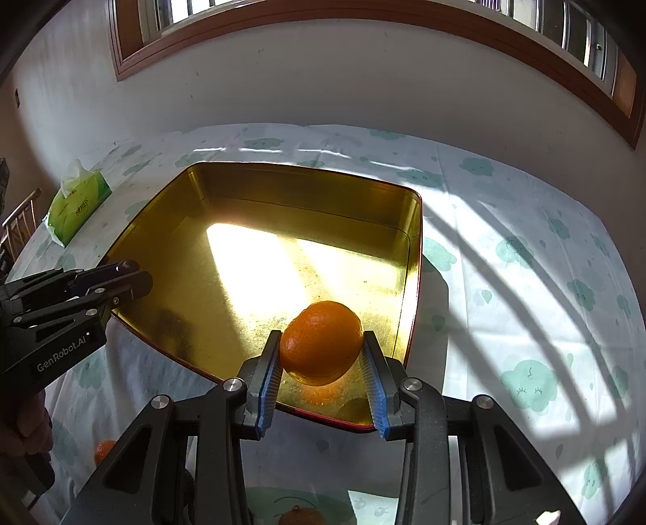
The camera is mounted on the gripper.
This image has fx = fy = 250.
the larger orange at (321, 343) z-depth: 0.097 m
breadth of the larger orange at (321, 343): 0.039 m
